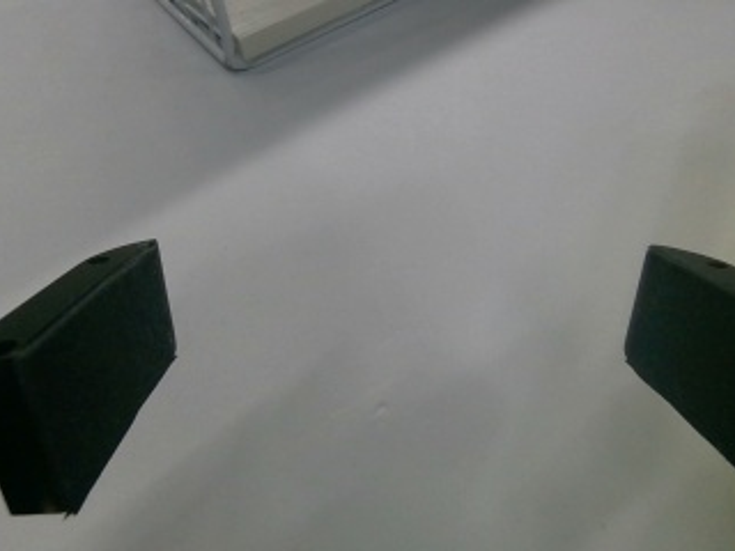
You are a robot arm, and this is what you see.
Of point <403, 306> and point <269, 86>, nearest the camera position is point <403, 306>.
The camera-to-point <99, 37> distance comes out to 22.1 cm.
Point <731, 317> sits 7.3 cm from the camera.
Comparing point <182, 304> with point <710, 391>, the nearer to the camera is point <710, 391>.
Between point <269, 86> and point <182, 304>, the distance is 9.9 cm.
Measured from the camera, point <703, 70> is 18.9 cm away.
